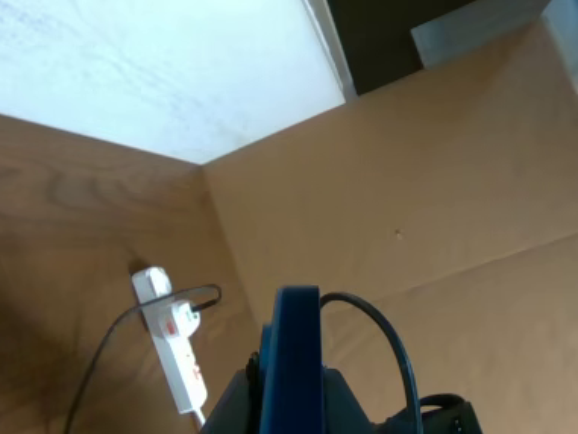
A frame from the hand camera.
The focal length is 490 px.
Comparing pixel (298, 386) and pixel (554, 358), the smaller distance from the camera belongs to pixel (298, 386).
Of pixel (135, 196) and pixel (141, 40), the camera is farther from pixel (135, 196).
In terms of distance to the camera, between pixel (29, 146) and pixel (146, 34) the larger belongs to pixel (29, 146).
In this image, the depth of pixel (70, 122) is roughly 65cm.
